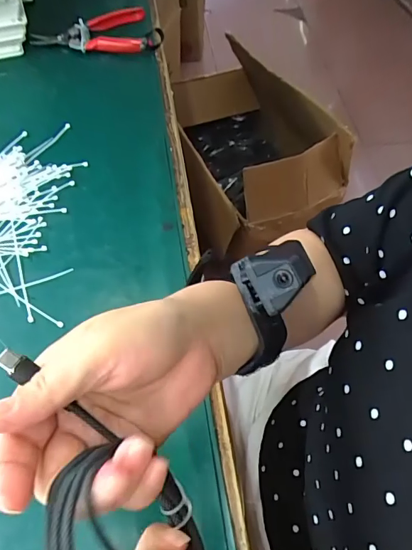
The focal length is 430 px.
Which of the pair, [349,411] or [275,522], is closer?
[349,411]

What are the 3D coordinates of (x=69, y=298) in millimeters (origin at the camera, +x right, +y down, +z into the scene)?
(-125, 21, 393)

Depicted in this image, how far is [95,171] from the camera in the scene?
1.569 ft

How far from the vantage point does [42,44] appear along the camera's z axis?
58.5cm

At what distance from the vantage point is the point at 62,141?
49.3 cm

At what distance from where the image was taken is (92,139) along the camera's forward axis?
0.511m

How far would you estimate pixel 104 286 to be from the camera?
15.86 inches

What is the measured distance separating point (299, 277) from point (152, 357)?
9.0 cm

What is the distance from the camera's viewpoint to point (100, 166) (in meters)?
0.483

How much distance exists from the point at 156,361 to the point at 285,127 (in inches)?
43.27

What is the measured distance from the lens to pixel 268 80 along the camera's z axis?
1.108 meters

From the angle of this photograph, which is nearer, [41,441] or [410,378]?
[41,441]

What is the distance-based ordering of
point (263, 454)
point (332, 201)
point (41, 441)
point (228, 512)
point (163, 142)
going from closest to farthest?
point (41, 441) → point (228, 512) → point (263, 454) → point (163, 142) → point (332, 201)

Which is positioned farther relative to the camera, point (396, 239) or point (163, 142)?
point (163, 142)

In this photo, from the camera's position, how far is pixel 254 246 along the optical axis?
1.060 m

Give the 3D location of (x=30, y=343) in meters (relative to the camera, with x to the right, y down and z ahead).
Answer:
(-0.152, 0.059, 0.369)

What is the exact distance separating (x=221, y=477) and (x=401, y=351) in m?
0.167

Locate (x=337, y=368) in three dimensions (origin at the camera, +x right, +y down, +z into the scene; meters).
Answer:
(0.093, 0.066, 0.303)

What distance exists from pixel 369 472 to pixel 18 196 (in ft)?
1.318

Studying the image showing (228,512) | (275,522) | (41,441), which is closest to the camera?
(41,441)

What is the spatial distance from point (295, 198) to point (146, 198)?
0.627 meters

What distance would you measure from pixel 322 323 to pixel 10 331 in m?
0.270

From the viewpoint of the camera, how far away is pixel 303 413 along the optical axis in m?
0.412
